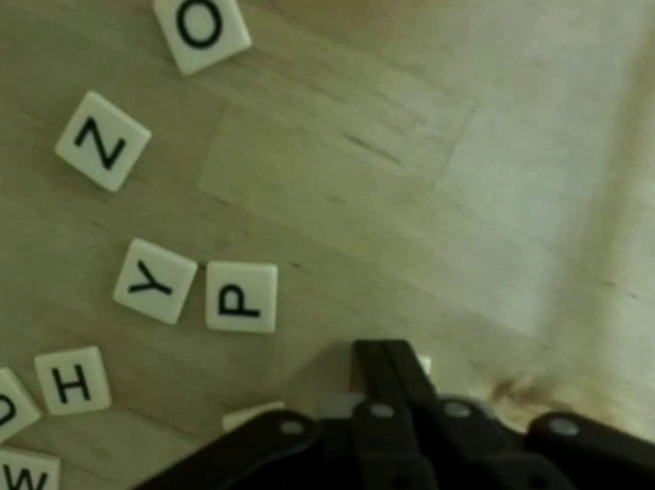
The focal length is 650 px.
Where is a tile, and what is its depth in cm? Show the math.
Location: (102, 141)
Endpoints: (70, 120), (134, 163)
Size in the image = sqrt((134 - 70)^2 + (163 - 120)^2) = 77 px
Real size: about 1.9 cm
Distance = focal length * real size / size in the image = 650 * 1.9 / 77 = 16.0 cm
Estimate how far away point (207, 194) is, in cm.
16.9
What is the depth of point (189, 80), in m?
0.162
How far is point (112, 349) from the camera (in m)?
0.185
